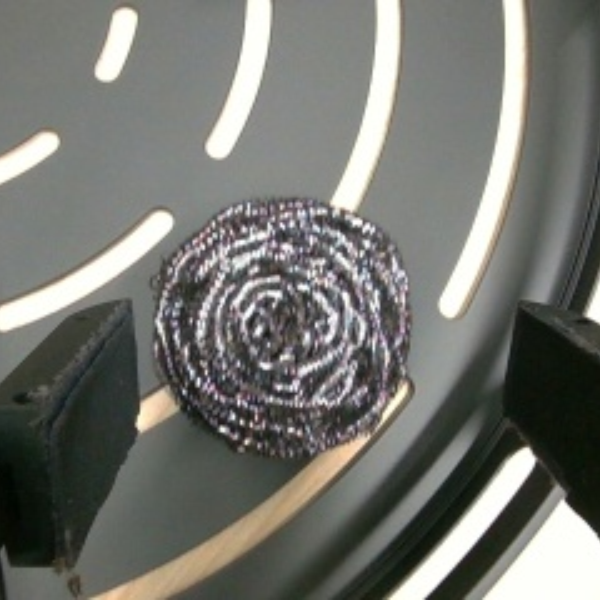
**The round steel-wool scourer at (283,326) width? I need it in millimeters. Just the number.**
54

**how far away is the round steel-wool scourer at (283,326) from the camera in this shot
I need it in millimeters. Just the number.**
110

